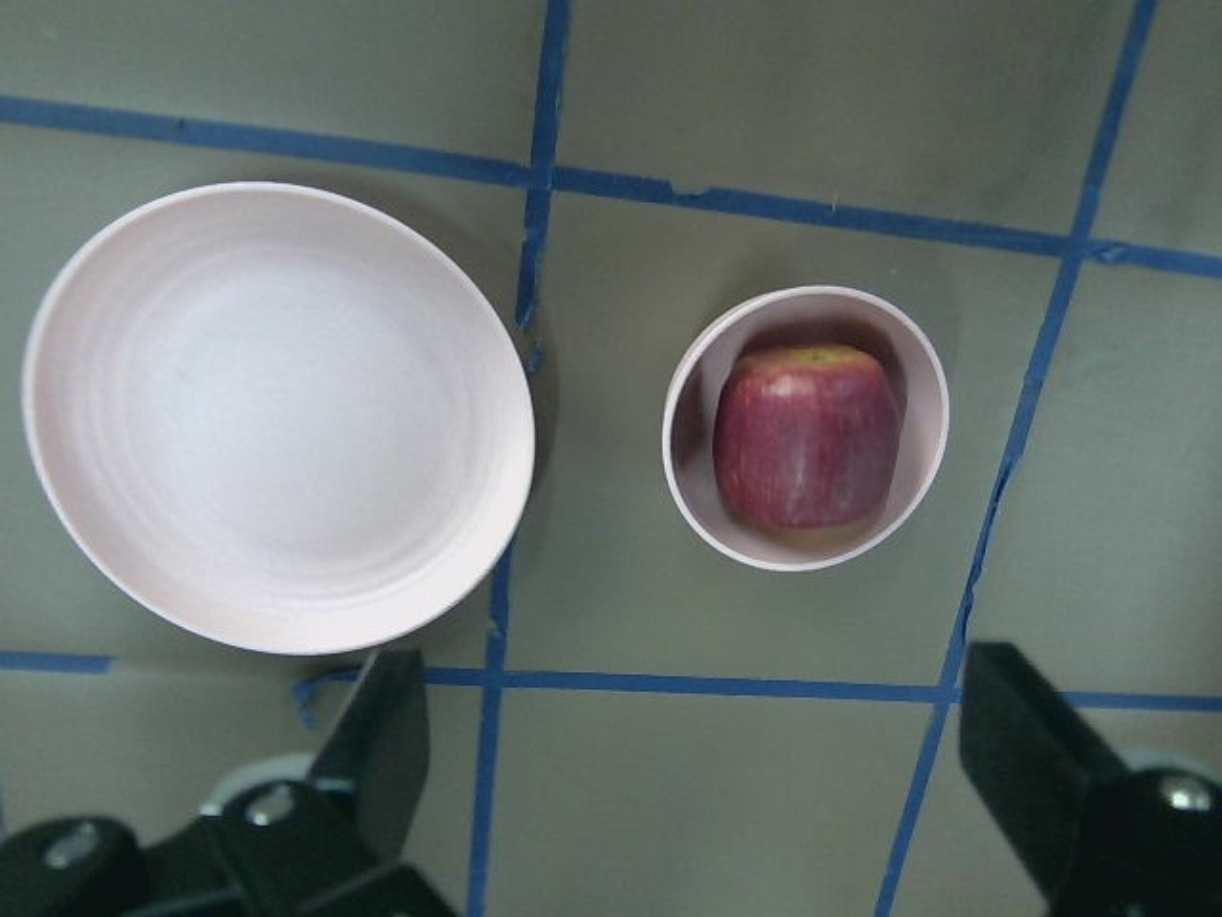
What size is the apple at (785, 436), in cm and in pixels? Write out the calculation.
Real size ≈ 7.4 cm
Opposite edges: (715, 436), (898, 436)
Size in pixels = 898 - 715 = 183 px
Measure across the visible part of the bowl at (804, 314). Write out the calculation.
Real size ≈ 11.9 cm
Opposite edges: (805, 287), (805, 570)
Size in pixels = 570 - 287 = 283 px
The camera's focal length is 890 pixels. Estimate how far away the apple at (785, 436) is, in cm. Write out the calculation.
Depth = focal length * real size / size in pixels = 890 * 7.4 / 183 = 36.0 cm
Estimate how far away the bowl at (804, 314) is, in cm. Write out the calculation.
Depth = focal length * real size / size in pixels = 890 * 11.9 / 283 = 37.4 cm
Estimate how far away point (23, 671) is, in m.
0.41
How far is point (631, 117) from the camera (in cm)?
36.3
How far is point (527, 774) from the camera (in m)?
0.47
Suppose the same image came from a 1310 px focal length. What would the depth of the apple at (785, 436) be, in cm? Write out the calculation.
Depth = focal length * real size / size in pixels = 1310 * 7.4 / 183 = 53.0 cm
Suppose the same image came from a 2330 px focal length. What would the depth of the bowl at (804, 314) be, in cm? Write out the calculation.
Depth = focal length * real size / size in pixels = 2330 * 11.9 / 283 = 98.0 cm
